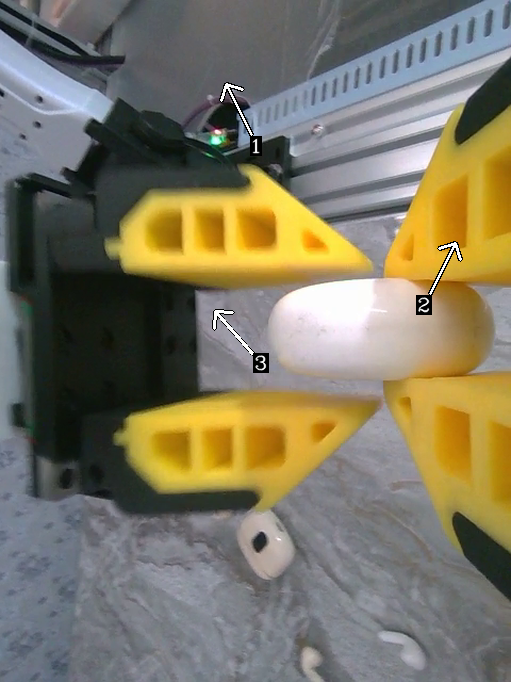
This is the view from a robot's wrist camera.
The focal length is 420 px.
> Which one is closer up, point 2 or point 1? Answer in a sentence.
The closer one is point 2.
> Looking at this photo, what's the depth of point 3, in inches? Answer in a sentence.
The camera is 17in from point 3.
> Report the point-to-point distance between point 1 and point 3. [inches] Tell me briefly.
Around 10in.
